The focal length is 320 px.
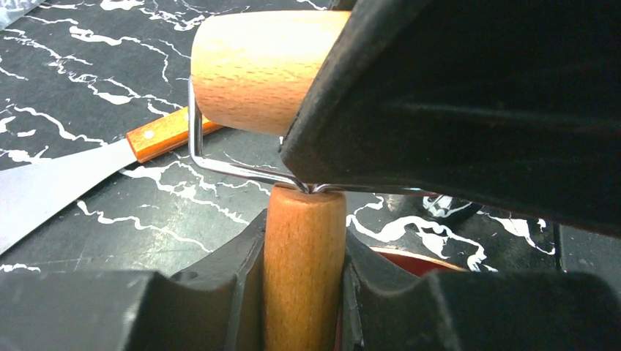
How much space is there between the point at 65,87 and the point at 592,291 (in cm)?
32.5

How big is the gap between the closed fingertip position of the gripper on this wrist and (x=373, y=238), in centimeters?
7.6

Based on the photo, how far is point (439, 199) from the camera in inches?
8.58

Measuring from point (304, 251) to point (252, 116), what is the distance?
0.113 feet

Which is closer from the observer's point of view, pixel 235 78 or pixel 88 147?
pixel 235 78

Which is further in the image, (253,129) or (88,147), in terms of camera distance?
(88,147)

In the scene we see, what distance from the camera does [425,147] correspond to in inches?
2.23

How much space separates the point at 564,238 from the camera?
215mm

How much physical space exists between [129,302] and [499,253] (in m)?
0.226

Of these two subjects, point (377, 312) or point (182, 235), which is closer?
point (377, 312)

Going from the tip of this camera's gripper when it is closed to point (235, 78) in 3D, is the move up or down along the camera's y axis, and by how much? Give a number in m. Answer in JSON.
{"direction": "up", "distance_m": 0.039}

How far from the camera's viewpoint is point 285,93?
6.5cm

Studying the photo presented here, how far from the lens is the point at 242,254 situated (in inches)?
3.56

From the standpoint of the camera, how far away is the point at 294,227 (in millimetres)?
77

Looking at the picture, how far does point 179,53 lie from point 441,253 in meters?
0.267

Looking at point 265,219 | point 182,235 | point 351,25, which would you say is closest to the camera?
point 351,25

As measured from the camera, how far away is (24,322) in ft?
0.100

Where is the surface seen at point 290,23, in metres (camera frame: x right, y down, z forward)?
(-0.003, -0.033, 0.066)

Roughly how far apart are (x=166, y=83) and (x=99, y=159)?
0.277ft

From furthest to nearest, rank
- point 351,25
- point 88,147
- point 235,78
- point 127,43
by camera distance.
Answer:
point 127,43 → point 88,147 → point 235,78 → point 351,25

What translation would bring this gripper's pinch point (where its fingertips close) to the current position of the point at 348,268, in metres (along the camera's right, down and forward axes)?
(0.015, 0.008, -0.058)

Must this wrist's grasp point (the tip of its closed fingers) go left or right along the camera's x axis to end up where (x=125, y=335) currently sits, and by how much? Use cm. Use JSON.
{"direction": "left", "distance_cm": 1.9}

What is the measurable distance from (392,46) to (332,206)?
1.74 inches

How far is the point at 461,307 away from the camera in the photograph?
0.118 feet

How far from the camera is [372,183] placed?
68 millimetres

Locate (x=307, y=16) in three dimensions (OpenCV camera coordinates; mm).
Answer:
(1, -35, 68)

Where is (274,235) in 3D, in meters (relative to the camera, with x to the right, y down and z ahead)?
(-0.008, 0.014, 0.081)
